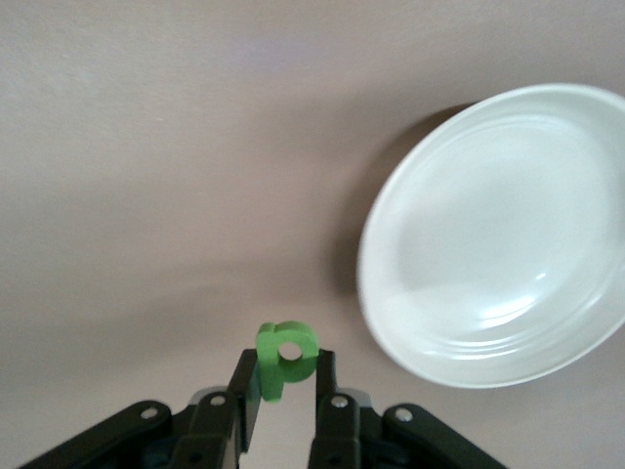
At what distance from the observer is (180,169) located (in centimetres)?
21.5

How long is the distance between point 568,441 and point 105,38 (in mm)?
453

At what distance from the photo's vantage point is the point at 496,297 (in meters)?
0.261

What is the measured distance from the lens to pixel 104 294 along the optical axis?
23.7 centimetres

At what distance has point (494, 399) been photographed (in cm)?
30.3

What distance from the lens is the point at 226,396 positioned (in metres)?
0.120

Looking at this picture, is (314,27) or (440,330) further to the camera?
(440,330)

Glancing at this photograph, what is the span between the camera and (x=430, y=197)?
229 mm

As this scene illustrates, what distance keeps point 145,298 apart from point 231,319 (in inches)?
2.21

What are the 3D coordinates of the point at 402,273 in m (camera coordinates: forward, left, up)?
(0.245, -0.057, -0.024)

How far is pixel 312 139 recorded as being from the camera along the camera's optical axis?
0.215 m

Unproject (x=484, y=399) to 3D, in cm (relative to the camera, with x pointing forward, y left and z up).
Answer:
(30.2, -13.7, -13.1)

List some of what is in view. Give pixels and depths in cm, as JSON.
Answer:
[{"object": "beige plate", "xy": [498, 234], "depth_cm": 24.5}]

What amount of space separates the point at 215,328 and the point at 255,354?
112 mm

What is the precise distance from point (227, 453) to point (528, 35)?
0.244 meters

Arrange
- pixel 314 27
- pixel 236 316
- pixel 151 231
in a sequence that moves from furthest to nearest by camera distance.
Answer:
1. pixel 236 316
2. pixel 151 231
3. pixel 314 27

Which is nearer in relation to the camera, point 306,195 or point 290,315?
point 306,195

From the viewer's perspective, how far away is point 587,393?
310mm
